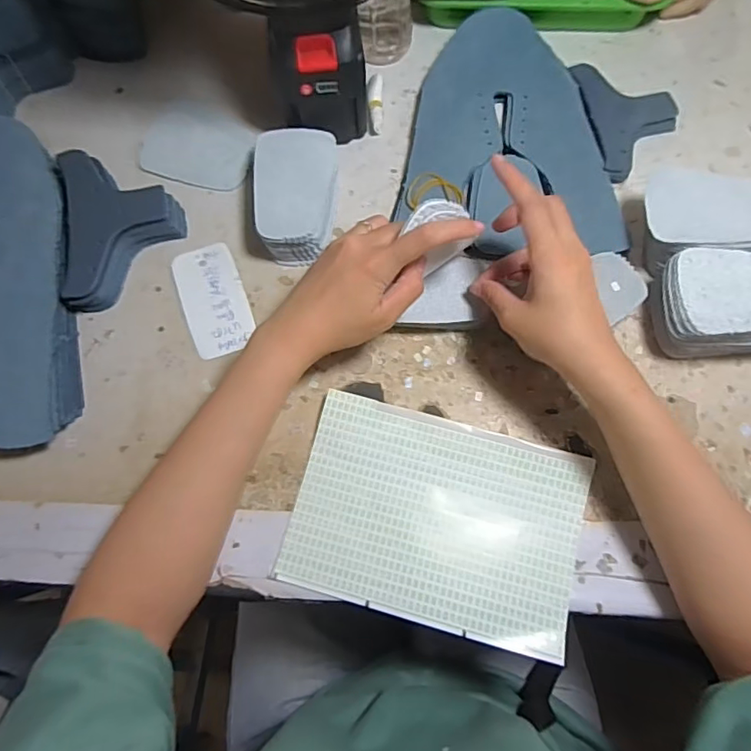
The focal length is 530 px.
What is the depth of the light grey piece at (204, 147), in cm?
49.9
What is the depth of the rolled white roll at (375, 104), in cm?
49.9
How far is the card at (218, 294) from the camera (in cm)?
45.1
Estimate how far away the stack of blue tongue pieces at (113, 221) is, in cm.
45.3
